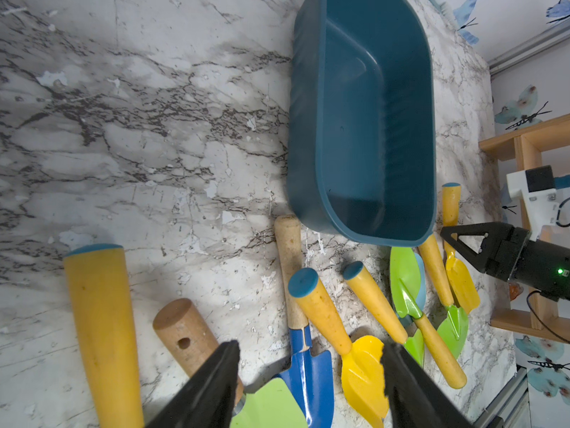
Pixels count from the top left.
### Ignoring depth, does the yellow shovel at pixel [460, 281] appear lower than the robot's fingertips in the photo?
No.

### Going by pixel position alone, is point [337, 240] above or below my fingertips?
Point [337, 240] appears above the fingertips in the picture.

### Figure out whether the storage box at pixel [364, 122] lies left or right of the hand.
Right, I think.

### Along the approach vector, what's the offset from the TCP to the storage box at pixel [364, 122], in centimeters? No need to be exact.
25 centimeters in the pointing direction.

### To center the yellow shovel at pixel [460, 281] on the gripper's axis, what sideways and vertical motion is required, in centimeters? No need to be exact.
Move the gripper 24 centimeters to the right and 17 centimeters down.

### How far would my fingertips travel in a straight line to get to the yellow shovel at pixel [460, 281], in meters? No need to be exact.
0.38 meters, roughly.

